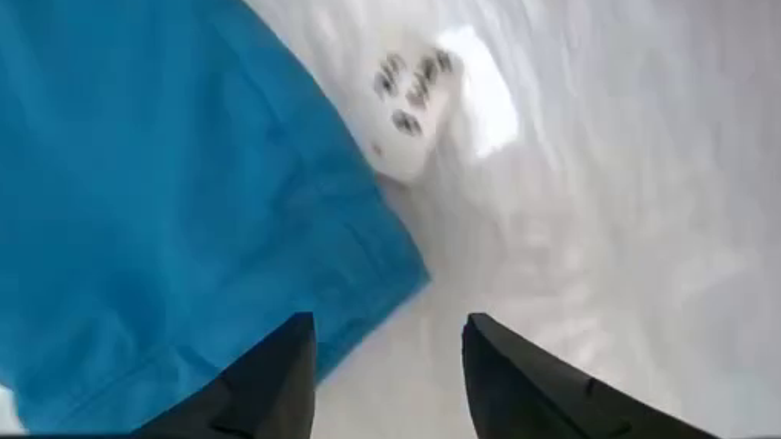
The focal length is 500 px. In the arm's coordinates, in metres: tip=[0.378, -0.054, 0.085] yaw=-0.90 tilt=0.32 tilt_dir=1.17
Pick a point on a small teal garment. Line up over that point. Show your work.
Small teal garment: pixel (114, 183)
Spot straight below the gripper: (399, 290)
Offset right in the picture ≈ -0.108 m
Offset up in the picture ≈ 0.037 m
Picture right, in the arm's axes = (cos(yaw), sin(yaw)) = (cos(-0.90), sin(-0.90)) = (0.622, -0.783)
Picture up, in the arm's axes = (-sin(yaw), cos(yaw)) = (0.783, 0.622)
Move = offset right × picture right + offset up × picture up = -0.108 × (0.622, -0.783) + 0.037 × (0.783, 0.622) = (-0.038, 0.108) m
New position = tip + move = (0.378, -0.054) + (-0.038, 0.108) = (0.340, 0.054) m
Distance to move = √((-0.038)² + 0.108²) = 0.114 m
Already lined up (within 0.02 m)? 0.114 ≥ 0.02, so no
